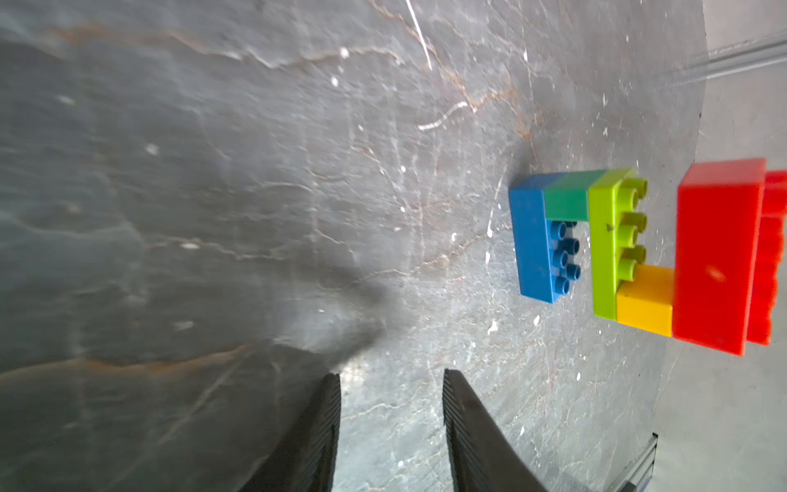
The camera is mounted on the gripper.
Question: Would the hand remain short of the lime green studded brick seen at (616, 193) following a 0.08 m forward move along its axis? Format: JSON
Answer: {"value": false}

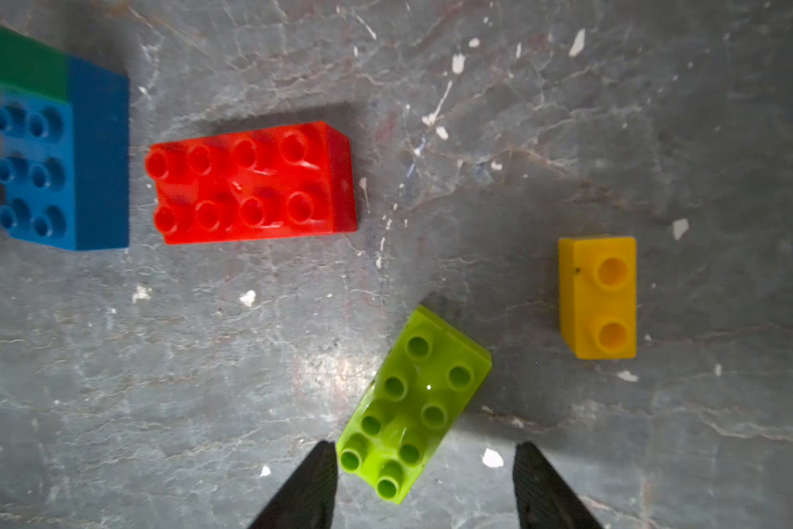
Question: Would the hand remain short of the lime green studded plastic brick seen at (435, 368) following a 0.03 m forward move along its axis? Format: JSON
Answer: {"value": false}

